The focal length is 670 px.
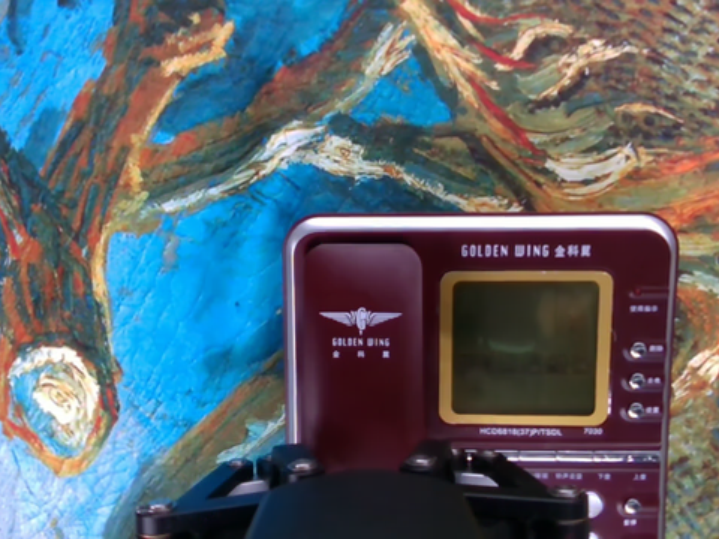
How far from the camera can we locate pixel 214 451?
343 millimetres

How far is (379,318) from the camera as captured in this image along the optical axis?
0.290 metres

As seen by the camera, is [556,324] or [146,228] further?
[146,228]

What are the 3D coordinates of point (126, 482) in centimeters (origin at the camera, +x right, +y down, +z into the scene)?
(-11.8, 10.8, 34.4)

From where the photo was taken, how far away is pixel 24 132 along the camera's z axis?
1.210ft

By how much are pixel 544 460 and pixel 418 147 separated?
0.557ft

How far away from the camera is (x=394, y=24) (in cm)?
36.9

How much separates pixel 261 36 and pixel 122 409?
8.30 inches

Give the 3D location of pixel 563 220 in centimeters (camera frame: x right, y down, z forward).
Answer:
(8.6, -2.0, 28.5)

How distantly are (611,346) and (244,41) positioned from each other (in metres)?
0.245

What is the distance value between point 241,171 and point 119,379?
125 millimetres

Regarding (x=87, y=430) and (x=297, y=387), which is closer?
(x=297, y=387)

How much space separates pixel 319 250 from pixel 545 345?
10.5 centimetres

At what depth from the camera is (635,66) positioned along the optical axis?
1.186 ft

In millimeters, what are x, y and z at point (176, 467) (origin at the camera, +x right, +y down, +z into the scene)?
(-93, 101, 343)

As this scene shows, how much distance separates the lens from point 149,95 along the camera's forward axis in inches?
14.52

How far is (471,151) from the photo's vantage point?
35.9cm

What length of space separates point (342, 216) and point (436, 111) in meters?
0.106

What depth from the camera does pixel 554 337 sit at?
0.288 meters

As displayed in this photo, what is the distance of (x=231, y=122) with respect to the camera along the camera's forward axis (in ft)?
1.198
